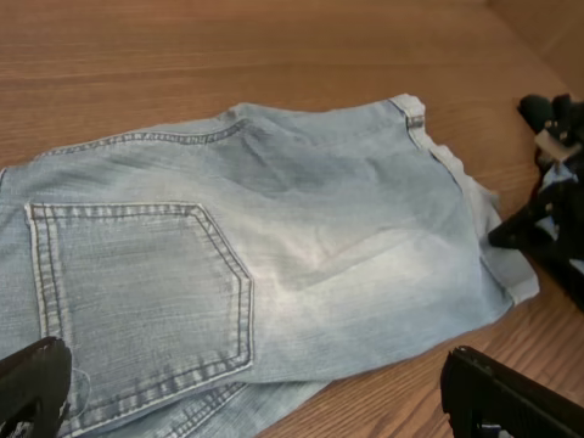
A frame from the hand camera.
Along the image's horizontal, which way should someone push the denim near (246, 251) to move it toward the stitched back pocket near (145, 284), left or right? Left.
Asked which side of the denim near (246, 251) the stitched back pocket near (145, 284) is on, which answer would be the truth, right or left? Left.
